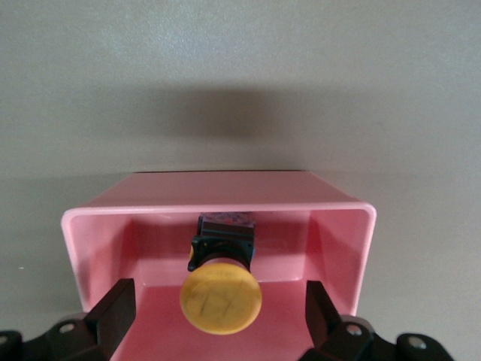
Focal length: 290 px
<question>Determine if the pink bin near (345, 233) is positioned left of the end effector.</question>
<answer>no</answer>
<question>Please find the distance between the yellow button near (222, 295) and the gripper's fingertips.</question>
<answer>The distance separating the yellow button near (222, 295) from the fingertips is 3.2 cm.</answer>
